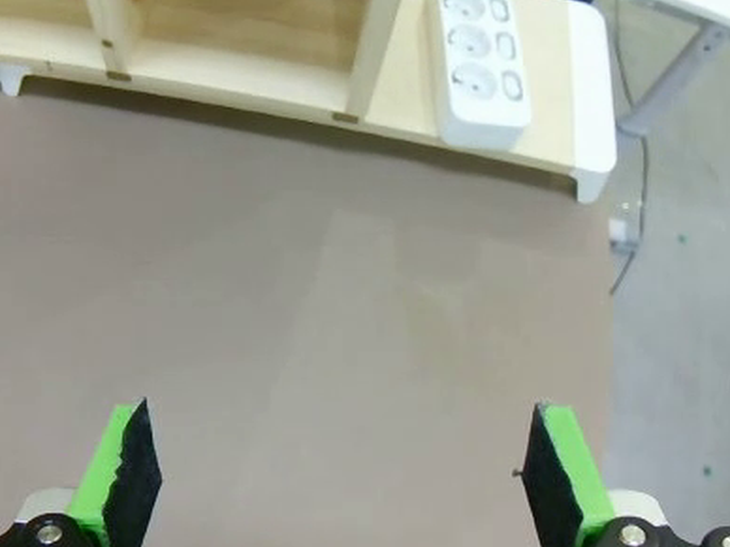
From the viewpoint of this photo, pixel (x=194, y=145) is 57 centimeters away.
From the viewpoint of this photo, pixel (x=10, y=452) is 47 centimeters away.
From the viewpoint of this photo, pixel (x=324, y=17) is 55 centimeters away.
From the viewpoint of this photo, pixel (x=322, y=267) is 56 centimeters away.
From the viewpoint of this photo, pixel (x=463, y=258) is 58 centimeters away.
From the viewpoint of this photo, pixel (x=471, y=81) is 53 centimeters away.
The distance between the camera and pixel (x=578, y=111) comes out to 59 centimeters.
